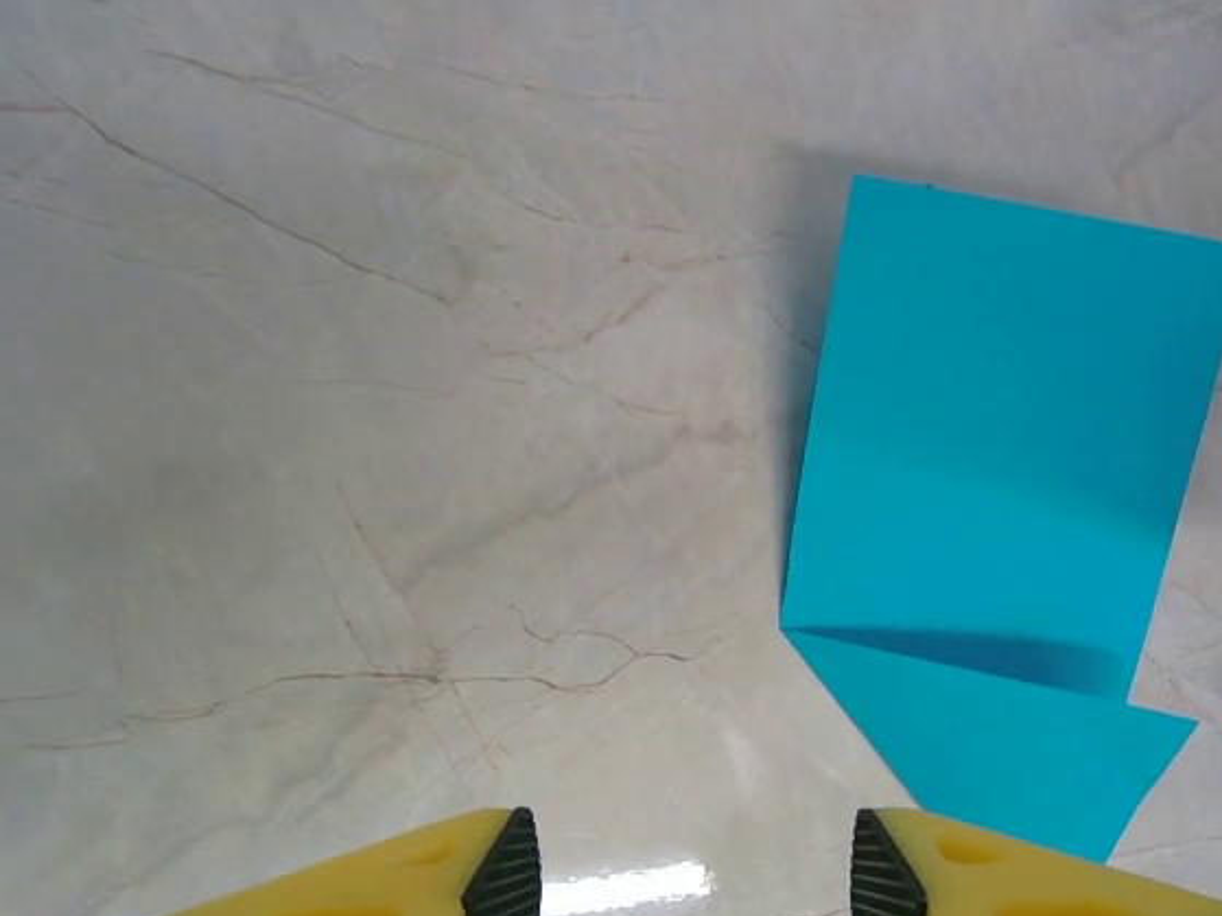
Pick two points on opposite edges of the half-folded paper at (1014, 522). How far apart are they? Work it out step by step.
Actual size: about 8.9 cm
Edges: (797, 488), (1171, 548)
Size in pixels = sqrt((1171 - 797)^2 + (548 - 488)^2) = 379 px
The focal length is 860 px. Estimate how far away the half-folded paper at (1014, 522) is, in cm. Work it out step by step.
Distance = focal length * actual size / size in pixels = 860 * 8.9 / 379 = 20.2 cm
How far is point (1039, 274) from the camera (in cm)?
18.2
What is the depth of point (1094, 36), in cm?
24.9
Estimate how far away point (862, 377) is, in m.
0.185
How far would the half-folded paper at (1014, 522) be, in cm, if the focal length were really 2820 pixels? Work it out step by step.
Distance = focal length * actual size / size in pixels = 2820 * 8.9 / 379 = 66.2 cm
